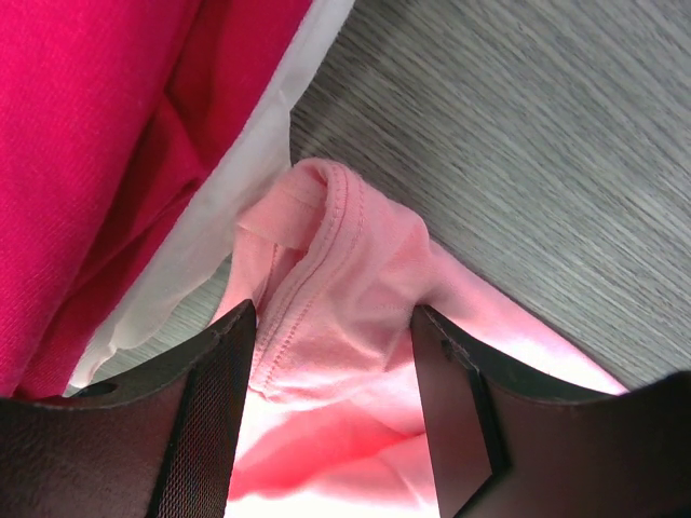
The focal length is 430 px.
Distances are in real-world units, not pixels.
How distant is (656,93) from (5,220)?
0.508 ft

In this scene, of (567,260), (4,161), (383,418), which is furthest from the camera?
(383,418)

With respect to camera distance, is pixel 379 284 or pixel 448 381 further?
pixel 379 284

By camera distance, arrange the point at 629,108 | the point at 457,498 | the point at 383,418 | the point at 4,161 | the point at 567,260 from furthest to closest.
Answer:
1. the point at 383,418
2. the point at 567,260
3. the point at 629,108
4. the point at 457,498
5. the point at 4,161

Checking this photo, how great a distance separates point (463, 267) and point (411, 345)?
34mm

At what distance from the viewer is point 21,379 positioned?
0.081 metres

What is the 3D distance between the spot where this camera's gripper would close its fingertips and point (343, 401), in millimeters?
42

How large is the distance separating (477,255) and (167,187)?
4.10 inches

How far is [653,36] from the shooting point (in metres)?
0.111

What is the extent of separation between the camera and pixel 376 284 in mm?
135

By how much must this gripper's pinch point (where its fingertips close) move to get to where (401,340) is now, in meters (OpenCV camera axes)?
(0.023, 0.010, 0.003)

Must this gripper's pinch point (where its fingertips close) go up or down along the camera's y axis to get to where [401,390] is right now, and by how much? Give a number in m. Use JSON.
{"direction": "down", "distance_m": 0.032}

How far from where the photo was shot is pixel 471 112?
122mm

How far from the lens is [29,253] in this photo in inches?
2.61

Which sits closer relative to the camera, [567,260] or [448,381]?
[448,381]

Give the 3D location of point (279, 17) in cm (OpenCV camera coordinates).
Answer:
(-1.0, -3.7, 6.4)

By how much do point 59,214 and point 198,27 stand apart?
0.115 feet

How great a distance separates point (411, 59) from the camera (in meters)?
0.116

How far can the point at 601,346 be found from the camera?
0.523 feet

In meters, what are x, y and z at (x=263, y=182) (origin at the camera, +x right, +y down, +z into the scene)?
(-0.025, -0.024, 0.129)

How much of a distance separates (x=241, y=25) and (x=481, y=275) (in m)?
0.112

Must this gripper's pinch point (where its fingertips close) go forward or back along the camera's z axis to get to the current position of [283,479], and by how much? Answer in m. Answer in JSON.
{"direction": "forward", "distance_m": 0.023}

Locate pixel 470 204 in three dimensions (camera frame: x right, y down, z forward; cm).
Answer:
(3.9, -1.8, 13.5)

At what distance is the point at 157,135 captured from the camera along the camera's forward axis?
0.223 feet

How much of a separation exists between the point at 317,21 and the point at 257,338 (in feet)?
0.324

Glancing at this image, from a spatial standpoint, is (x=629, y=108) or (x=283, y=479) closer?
(x=629, y=108)

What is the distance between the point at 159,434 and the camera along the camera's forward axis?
0.068 m
